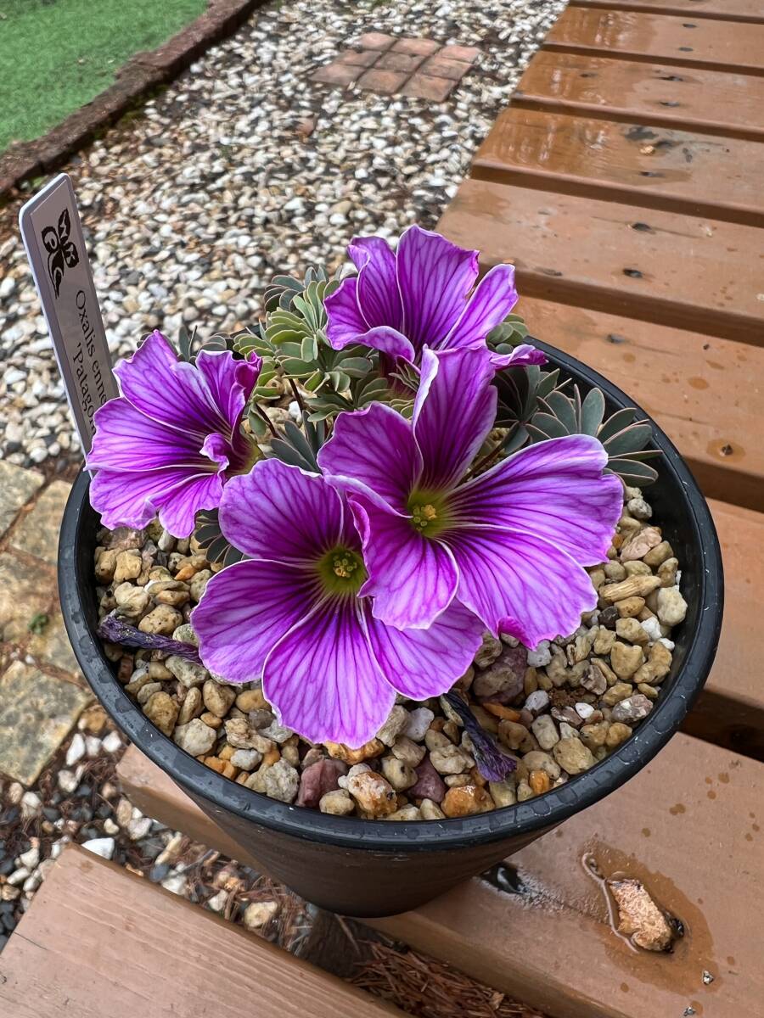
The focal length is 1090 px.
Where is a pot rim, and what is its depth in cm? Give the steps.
Position in the image: (419, 830)
Endpoints: (124, 729), (710, 662)
Apparent size = √((710 - 124)² + (729 - 662)²) = 590 px
True size ≈ 10.0 cm
Distance = focal length · true size / apparent size = 1090 · 10.0 / 590 = 18.5 cm
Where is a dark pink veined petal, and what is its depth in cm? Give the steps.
Position in the image: (549, 495)
Endpoints: (457, 489), (622, 504)
Apparent size = √((622 - 457)² + (504 - 489)²) = 166 px
True size ≈ 2.3 cm
Distance = focal length · true size / apparent size = 1090 · 2.3 / 166 = 15.1 cm
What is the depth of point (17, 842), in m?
0.300
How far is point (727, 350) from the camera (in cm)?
31.0
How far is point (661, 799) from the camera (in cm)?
23.6
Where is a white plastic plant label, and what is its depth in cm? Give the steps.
Position in the image: (70, 299)
Endpoints: (45, 187), (87, 450)
Apparent size = √((87 - 45)² + (450 - 187)²) = 266 px
True size ≈ 5.0 cm
Distance = focal length · true size / apparent size = 1090 · 5.0 / 266 = 20.5 cm
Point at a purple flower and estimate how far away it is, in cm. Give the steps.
Position in the image: (474, 518)
Endpoints: (341, 414), (596, 600)
Apparent size = √((596 - 341)² + (600 - 414)²) = 316 px
True size ≈ 4.4 cm
Distance = focal length · true size / apparent size = 1090 · 4.4 / 316 = 15.2 cm
